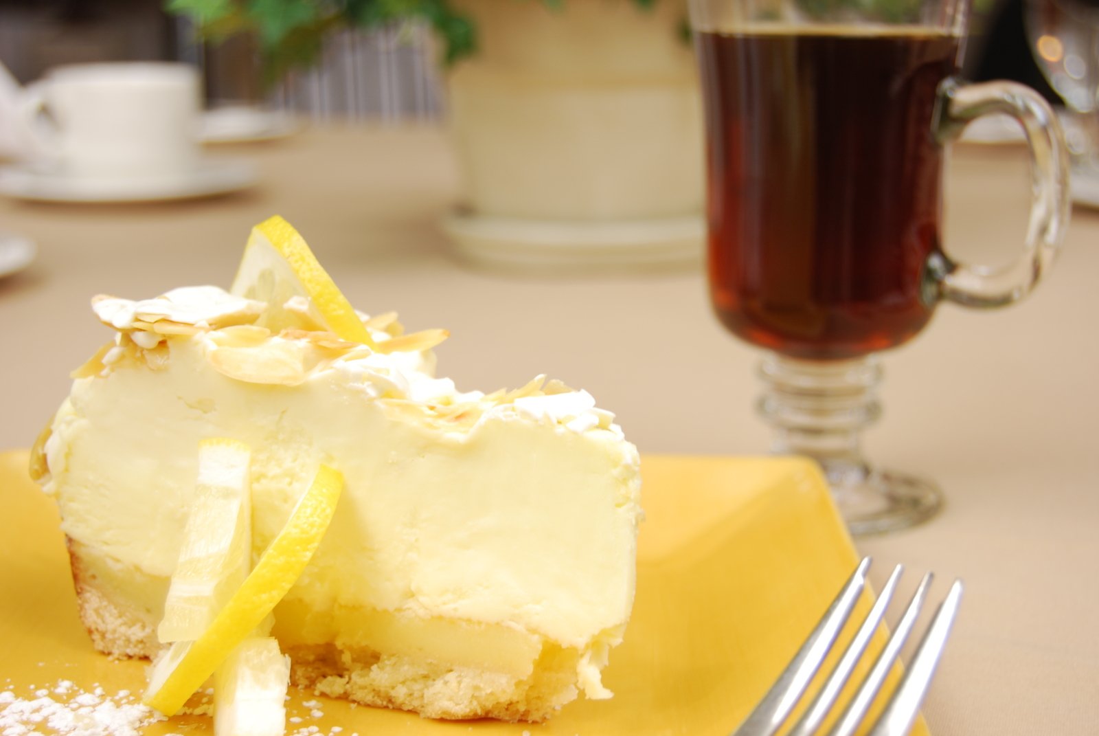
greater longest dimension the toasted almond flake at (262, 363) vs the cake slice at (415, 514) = the cake slice
